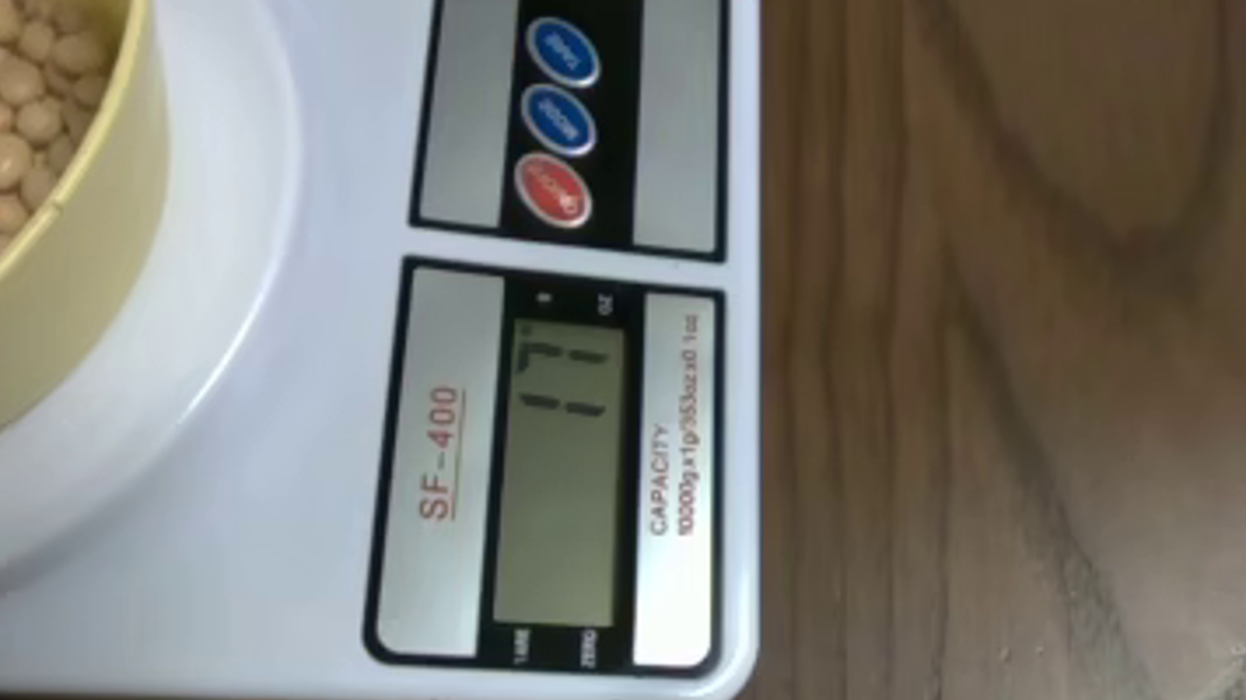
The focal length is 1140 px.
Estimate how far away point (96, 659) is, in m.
0.166
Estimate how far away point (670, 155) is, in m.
0.210
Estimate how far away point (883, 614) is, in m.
0.203
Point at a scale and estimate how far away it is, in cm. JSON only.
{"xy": [372, 488], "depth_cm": 17.9}
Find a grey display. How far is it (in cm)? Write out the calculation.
Pixel: (565, 355)
Edges: (552, 625), (571, 328)
Span in pixels = sqrt((571 - 552)^2 + (625 - 328)^2) = 298 px
Real span: about 5.1 cm
Distance = focal length * real span / span in pixels = 1140 * 5.1 / 298 = 19.5 cm
